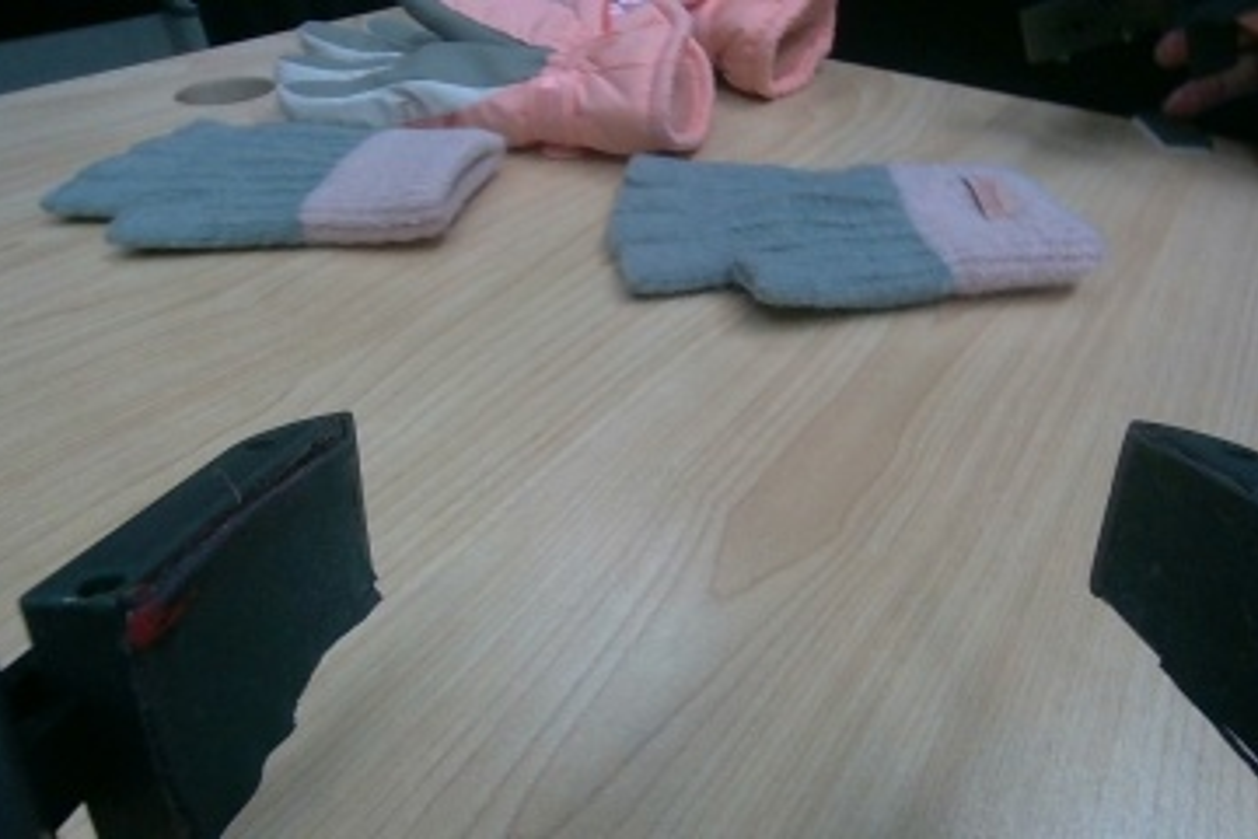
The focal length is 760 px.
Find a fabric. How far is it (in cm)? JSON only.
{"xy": [868, 235], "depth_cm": 25.4}
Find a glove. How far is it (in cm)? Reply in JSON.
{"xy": [221, 183], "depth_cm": 28.6}
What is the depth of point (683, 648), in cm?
14.6
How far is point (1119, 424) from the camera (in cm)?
19.9
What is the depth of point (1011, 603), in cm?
15.5
